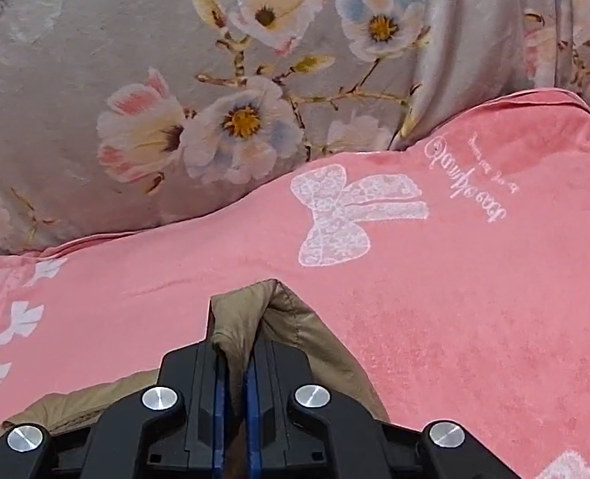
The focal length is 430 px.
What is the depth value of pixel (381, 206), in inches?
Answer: 26.9
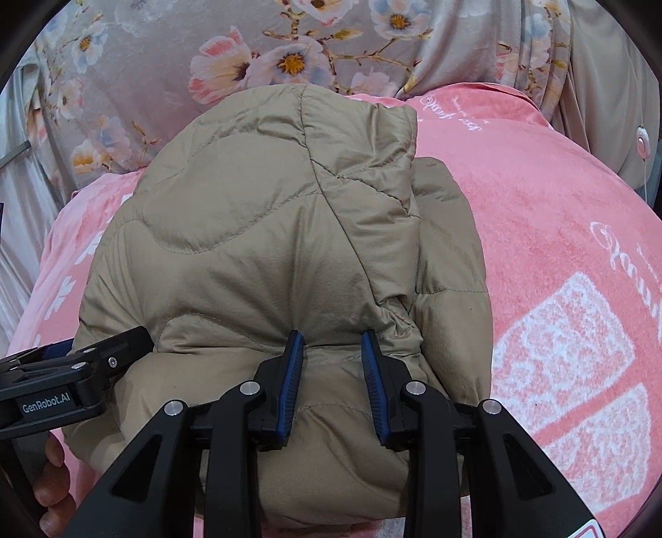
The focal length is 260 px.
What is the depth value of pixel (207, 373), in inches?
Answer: 3.8
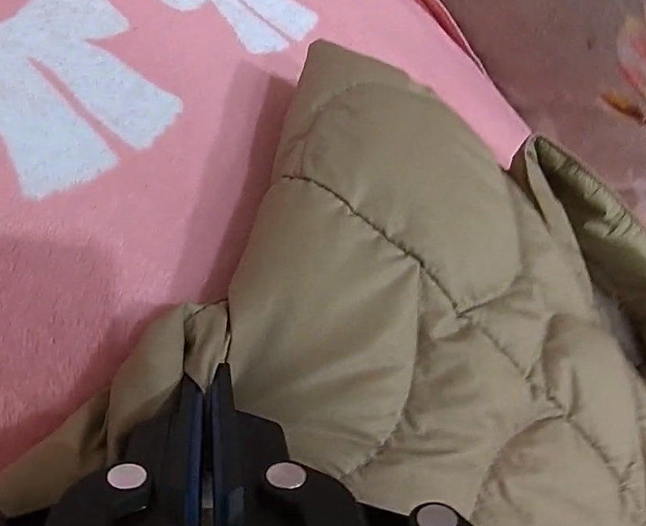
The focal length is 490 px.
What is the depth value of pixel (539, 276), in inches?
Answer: 7.4
